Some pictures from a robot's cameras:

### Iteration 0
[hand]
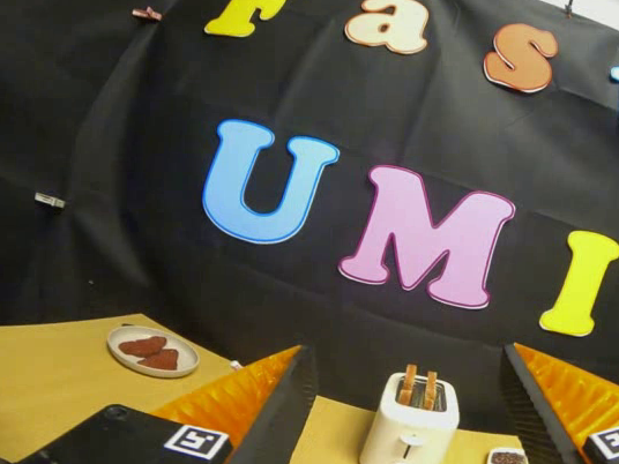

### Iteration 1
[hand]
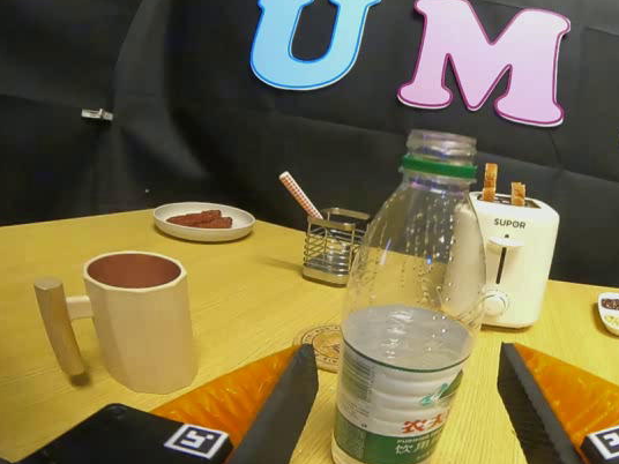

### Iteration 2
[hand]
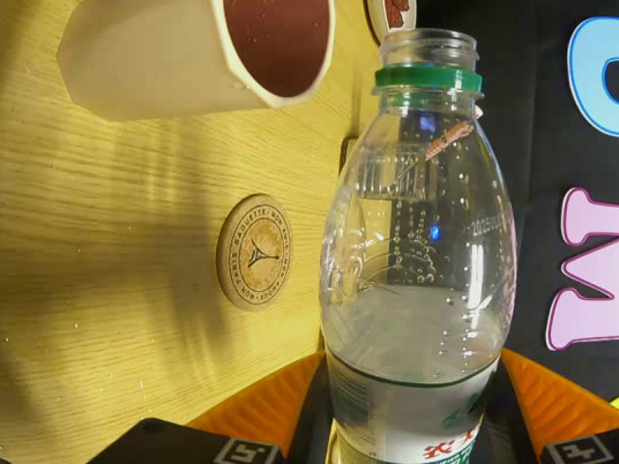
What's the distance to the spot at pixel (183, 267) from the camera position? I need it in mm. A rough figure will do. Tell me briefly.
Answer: 213 mm or so.
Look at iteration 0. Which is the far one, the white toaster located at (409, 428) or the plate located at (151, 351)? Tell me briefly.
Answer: the plate
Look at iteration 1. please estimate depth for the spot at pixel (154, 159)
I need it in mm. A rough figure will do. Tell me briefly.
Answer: It's about 1019 mm away.
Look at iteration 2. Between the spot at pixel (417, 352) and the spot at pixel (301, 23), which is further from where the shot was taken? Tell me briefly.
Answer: The spot at pixel (301, 23).
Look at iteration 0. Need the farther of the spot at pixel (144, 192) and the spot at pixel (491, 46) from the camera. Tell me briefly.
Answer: Looks like the spot at pixel (144, 192).
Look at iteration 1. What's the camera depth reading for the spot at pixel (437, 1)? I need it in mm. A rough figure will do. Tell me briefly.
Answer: 637 mm or so.
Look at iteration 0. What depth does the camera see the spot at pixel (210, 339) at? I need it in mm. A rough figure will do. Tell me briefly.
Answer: Depth: 921 mm.
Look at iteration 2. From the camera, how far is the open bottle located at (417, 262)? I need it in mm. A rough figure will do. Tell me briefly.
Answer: 91 mm from the camera.
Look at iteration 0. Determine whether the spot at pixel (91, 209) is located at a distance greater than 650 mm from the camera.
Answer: yes
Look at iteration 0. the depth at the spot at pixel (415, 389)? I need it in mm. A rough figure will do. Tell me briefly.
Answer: 575 mm or so.
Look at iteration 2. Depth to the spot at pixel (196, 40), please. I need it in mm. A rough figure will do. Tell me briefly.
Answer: Roughly 82 mm from the viewpoint.
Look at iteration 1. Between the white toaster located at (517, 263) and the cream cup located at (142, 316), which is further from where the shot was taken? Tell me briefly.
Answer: Probably the white toaster.
